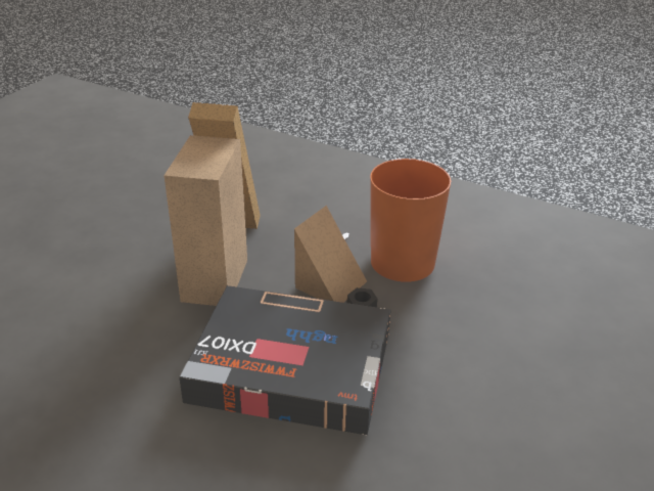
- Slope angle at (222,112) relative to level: 22 degrees
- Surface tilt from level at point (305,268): 90 degrees
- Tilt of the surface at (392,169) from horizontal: 88 degrees
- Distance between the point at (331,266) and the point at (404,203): 96 millimetres
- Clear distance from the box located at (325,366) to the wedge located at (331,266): 27 millimetres
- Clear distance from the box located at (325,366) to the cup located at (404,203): 81 millimetres
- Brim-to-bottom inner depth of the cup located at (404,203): 98 millimetres
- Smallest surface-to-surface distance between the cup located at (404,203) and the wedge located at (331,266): 18 millimetres
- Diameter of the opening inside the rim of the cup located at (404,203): 77 millimetres
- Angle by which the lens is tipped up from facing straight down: 55 degrees
